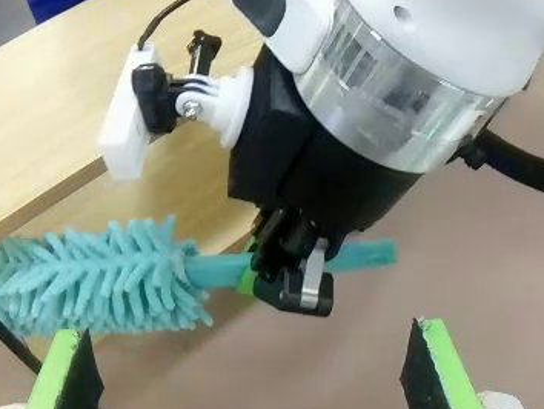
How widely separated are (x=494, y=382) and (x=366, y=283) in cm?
19.4

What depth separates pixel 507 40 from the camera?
0.553 feet

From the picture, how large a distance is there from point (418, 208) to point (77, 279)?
1.624 feet

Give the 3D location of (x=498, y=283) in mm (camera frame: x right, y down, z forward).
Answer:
(281, 99, 649)

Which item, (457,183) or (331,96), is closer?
(331,96)

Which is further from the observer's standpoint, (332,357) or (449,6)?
(332,357)

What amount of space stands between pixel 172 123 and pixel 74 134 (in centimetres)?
14.6

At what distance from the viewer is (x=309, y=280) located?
280 millimetres

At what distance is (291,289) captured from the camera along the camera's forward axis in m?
0.281

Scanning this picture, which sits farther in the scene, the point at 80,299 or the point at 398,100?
the point at 80,299

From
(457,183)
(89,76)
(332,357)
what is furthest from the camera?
(457,183)

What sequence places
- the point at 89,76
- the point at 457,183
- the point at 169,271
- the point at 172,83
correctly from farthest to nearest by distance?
the point at 457,183, the point at 89,76, the point at 169,271, the point at 172,83

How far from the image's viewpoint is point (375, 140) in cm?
20.7

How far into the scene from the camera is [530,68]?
18.3cm

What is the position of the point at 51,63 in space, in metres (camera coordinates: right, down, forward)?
(-0.182, -0.116, 0.426)

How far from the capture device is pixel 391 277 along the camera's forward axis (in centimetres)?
66.9

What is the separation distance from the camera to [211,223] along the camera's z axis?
540mm

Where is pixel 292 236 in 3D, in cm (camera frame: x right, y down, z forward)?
(1.0, 1.6, 27.6)

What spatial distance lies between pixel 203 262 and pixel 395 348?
0.332 m

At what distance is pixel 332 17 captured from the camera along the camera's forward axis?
202mm

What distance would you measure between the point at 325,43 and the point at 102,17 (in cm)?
32.6

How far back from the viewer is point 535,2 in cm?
15.2

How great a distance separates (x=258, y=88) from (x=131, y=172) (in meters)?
0.069
